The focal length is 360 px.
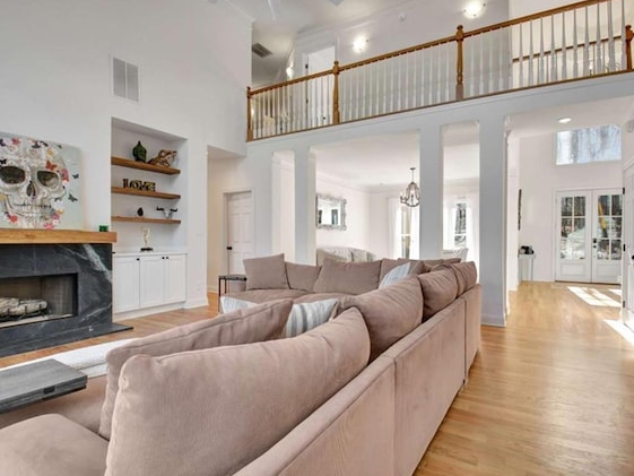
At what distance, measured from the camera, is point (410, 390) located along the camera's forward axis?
4.82ft

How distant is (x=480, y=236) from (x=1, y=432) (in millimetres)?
4762

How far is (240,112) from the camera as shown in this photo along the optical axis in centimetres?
679

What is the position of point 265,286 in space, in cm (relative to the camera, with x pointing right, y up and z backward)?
(-66, -62, -457)

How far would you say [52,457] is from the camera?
896 mm

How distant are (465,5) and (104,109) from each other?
238 inches

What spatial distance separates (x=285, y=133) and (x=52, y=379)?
5.43 meters

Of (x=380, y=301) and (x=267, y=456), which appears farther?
(x=380, y=301)

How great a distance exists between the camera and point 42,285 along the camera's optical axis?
4.15m

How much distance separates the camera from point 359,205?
1038 cm

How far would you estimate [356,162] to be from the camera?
739cm

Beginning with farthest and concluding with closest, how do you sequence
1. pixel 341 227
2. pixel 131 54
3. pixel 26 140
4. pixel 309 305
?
pixel 341 227 > pixel 131 54 > pixel 26 140 > pixel 309 305

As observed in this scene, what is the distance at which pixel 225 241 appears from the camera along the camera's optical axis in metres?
7.41

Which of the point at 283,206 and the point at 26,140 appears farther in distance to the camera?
the point at 283,206

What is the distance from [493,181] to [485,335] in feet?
6.44

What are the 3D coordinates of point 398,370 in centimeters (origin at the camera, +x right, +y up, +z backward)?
(30, -49, -132)

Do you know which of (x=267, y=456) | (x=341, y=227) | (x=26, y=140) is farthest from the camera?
(x=341, y=227)

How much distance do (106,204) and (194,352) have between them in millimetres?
4686

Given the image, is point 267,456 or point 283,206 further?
point 283,206

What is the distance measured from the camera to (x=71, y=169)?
434cm

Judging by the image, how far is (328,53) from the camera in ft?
25.5

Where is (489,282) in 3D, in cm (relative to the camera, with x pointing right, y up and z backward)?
(224, -57, -458)

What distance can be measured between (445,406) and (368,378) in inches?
50.2
